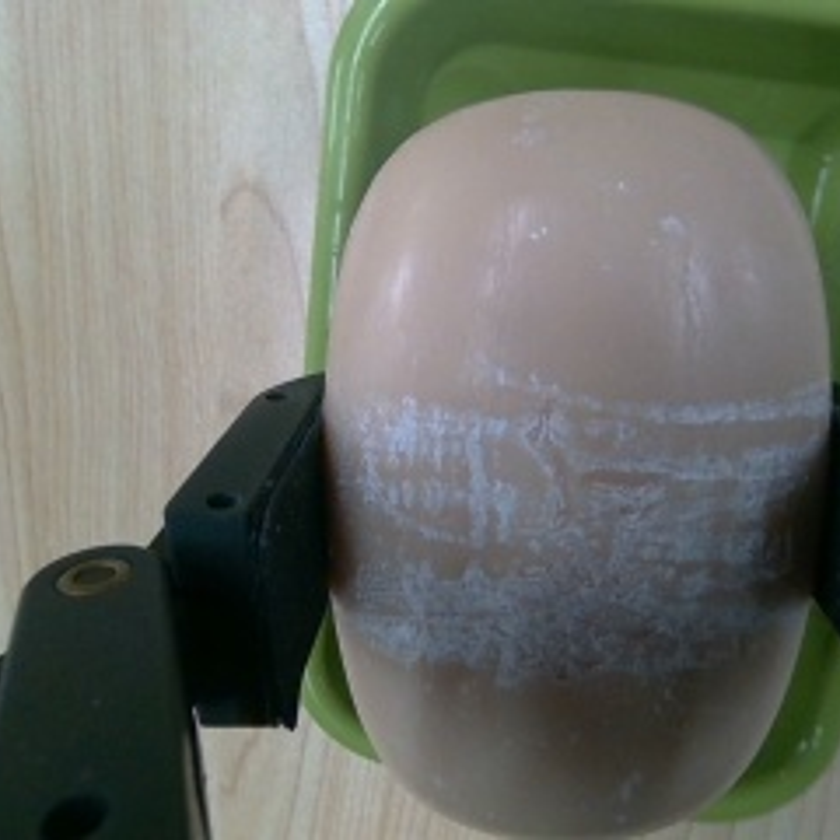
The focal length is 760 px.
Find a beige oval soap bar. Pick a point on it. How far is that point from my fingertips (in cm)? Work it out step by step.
Where the fingertips would meet: at (554, 433), depth ≈ 11.2 cm
Beige oval soap bar: at (582, 376), depth ≈ 6.5 cm
Forward = object depth - fingertip depth = 6.5 - 11.2 = -4.7 cm
Right of the fingertips ≈ -0.2 cm
Down from the fingertips ≈ -0.6 cm
Straight-line distance = √(forward² + right² + down²) = √((-4.7)² + (-0.2)² + (-0.6)²) = 4.7 cm
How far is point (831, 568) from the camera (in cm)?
8.1
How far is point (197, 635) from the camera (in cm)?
6.8
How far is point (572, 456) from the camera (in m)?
0.067
